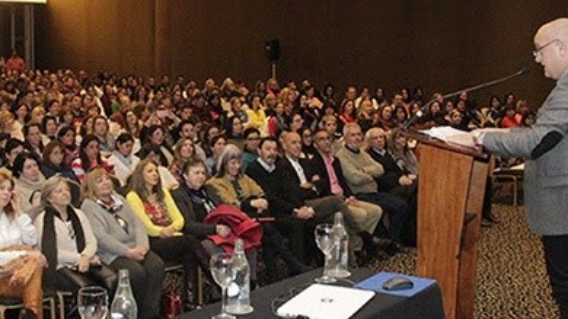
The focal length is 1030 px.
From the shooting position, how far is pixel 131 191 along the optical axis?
6738mm

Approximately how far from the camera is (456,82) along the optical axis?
1865 cm

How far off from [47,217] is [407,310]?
2713 mm

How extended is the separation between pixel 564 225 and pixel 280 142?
184 inches

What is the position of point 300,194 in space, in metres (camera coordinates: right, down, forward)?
(0.13, 0.27, 8.00)

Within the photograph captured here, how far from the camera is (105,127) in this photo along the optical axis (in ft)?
34.9

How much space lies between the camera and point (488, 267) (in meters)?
8.29

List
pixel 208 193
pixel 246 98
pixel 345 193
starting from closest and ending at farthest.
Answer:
pixel 208 193 < pixel 345 193 < pixel 246 98

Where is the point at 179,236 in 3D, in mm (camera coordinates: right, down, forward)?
(-680, 504, 6666)

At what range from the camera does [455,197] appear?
186 inches

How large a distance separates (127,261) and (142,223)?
39cm

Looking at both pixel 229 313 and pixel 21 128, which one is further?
pixel 21 128

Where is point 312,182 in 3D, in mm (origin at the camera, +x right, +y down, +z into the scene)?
(228, 190, 8408)

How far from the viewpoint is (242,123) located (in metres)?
12.0

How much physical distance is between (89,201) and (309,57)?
48.3 feet

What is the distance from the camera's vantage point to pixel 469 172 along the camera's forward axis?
4661 mm

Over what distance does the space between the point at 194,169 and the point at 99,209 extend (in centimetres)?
113

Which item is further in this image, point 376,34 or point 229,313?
point 376,34

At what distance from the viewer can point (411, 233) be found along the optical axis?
9.05 metres

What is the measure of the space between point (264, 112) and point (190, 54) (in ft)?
26.0

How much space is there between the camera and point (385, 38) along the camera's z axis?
1956cm

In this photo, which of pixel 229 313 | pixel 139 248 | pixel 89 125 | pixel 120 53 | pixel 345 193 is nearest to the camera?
pixel 229 313

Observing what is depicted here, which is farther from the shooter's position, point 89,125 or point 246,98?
point 246,98
